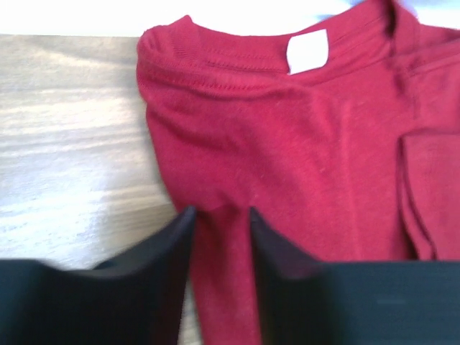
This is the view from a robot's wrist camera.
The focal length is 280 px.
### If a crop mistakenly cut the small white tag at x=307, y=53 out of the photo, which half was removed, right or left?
right

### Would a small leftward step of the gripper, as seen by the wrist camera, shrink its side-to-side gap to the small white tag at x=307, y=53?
no

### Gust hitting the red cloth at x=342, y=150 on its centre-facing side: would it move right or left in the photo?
right

